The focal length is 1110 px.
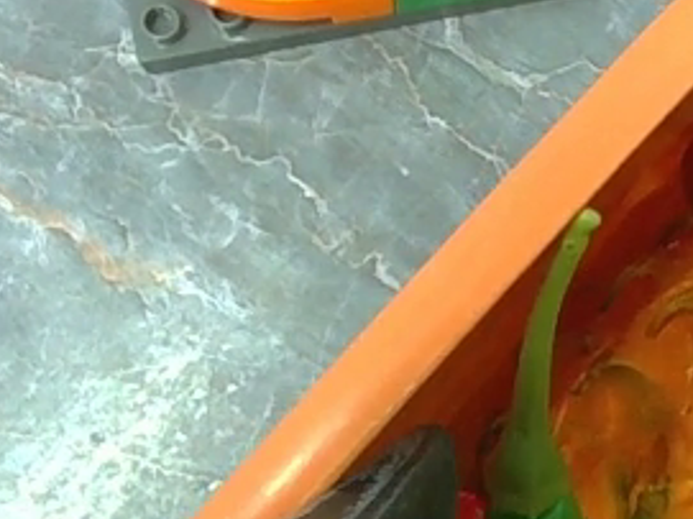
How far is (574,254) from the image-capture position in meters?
0.13

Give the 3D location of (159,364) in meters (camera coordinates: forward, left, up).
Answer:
(0.295, 0.044, -0.026)

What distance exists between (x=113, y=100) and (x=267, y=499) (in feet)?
0.65

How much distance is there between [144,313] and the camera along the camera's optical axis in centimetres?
29.7

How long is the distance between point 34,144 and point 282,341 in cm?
7.7

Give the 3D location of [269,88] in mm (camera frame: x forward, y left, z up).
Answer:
(302, 18, 44)

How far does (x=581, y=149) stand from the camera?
125 mm

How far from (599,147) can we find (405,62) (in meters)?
0.18

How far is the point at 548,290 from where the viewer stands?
5.19 inches

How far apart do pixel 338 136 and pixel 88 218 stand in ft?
0.21

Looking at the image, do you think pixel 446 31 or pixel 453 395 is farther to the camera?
pixel 446 31

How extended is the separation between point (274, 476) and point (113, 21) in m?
0.21

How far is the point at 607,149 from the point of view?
125 mm

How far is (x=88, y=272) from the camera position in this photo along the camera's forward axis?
0.983ft

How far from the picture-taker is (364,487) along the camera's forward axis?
122 mm

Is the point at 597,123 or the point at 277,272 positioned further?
the point at 277,272

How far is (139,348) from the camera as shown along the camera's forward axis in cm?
29.6

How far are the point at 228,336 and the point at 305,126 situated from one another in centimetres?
5.7

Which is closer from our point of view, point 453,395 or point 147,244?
point 453,395

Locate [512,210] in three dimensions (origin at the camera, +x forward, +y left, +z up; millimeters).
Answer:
(125, -19, 6)

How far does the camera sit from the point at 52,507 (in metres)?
0.29
